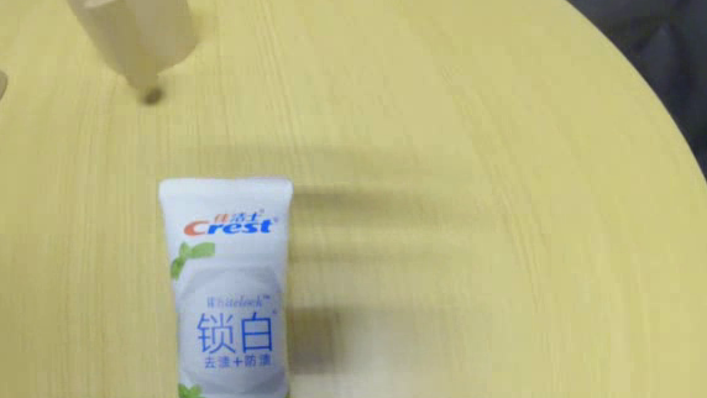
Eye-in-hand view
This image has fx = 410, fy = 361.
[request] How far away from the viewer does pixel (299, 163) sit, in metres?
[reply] Roughly 0.188m from the viewpoint.
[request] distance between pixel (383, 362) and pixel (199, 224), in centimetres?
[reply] roughly 9.7cm
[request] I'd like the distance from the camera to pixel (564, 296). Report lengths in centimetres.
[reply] It's 17.9cm away.
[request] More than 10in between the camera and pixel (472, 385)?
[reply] no
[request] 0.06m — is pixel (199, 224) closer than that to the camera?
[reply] no
